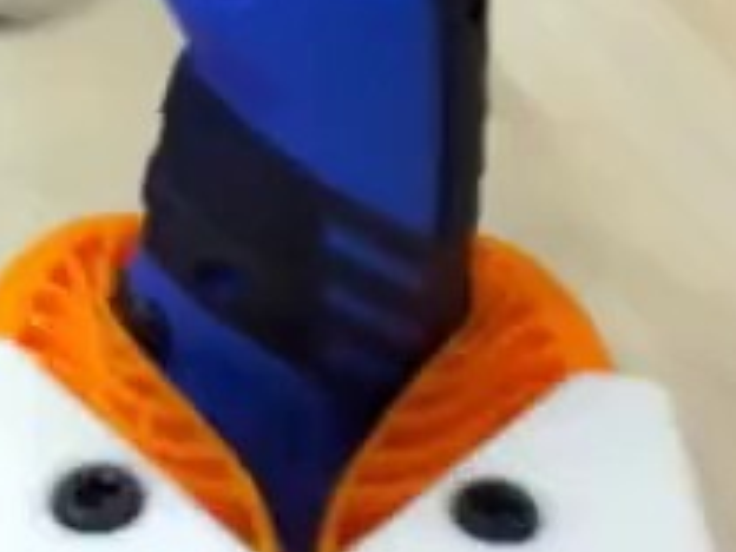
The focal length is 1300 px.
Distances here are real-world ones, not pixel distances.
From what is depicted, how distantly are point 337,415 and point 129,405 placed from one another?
0.103 ft

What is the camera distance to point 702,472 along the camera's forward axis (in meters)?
0.475

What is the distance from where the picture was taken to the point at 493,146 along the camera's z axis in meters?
0.582

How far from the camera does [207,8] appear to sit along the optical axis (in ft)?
0.467

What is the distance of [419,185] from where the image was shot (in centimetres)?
14.5

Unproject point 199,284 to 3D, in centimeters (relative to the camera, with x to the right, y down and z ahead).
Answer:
(-2.1, 0.1, 15.8)

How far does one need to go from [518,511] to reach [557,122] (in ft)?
1.525

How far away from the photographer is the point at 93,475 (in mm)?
126

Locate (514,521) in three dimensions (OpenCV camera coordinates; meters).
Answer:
(0.014, 0.023, 0.129)

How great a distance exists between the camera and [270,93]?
5.71 inches

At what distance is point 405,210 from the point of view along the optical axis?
147 millimetres

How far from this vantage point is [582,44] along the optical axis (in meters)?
0.602

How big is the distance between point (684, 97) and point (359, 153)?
1.474 feet

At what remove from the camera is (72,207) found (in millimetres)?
630

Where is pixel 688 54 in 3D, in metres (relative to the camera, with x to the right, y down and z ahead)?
(0.141, -0.099, 0.580)
